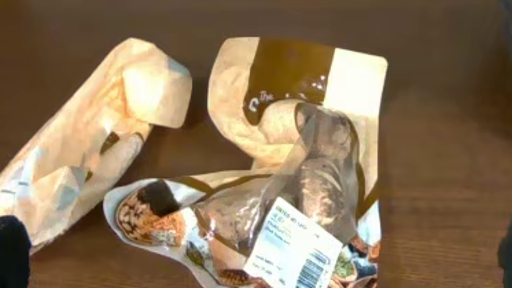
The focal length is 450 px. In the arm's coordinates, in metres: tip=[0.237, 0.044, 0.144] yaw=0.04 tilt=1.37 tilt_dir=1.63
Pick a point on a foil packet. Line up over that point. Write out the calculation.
Foil packet: pixel (70, 177)
Spot straight below the gripper: below the image
Gap right in the image ≈ -0.125 m
Gap up in the image ≈ 0.108 m
Image right, in the arm's axes = (cos(yaw), sin(yaw)) = (cos(0.04), sin(0.04)) = (0.999, 0.040)
Image up, in the arm's axes = (-sin(yaw), cos(yaw)) = (-0.040, 0.999)
Move = gap right × image right + gap up × image up = -0.125 × (0.999, 0.040) + 0.108 × (-0.040, 0.999) = (-0.129, 0.103) m
New position = tip + move = (0.237, 0.044) + (-0.129, 0.103) = (0.108, 0.147) m
Distance to move = √((-0.129)² + 0.103²) = 0.165 m
Lined up to begin with (within 0.02 m)? 0.165 ≥ 0.02, so no
